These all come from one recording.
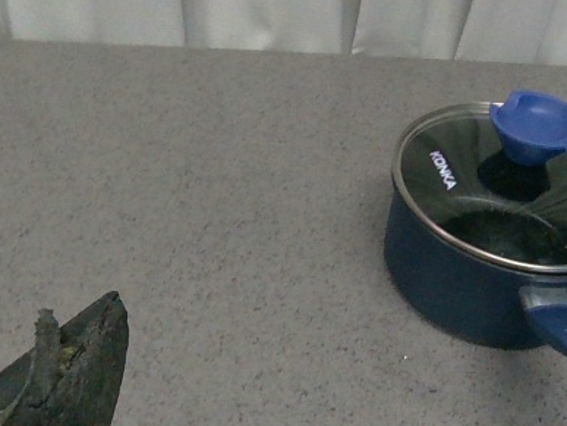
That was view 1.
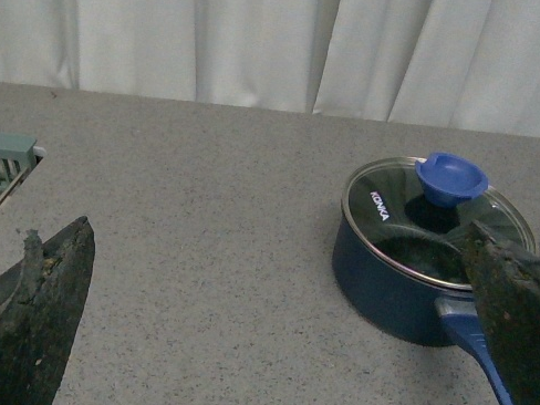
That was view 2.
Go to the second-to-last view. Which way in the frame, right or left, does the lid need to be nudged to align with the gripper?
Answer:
left
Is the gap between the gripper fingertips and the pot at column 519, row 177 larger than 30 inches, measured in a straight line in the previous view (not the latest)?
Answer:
Nope.
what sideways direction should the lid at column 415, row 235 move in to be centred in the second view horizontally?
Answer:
left
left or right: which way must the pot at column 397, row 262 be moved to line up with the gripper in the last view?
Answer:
left
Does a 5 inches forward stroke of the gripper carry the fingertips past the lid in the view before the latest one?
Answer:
Nope.
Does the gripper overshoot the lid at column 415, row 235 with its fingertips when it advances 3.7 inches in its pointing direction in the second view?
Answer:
Nope.
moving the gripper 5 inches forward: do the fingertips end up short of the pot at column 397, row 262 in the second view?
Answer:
Yep.
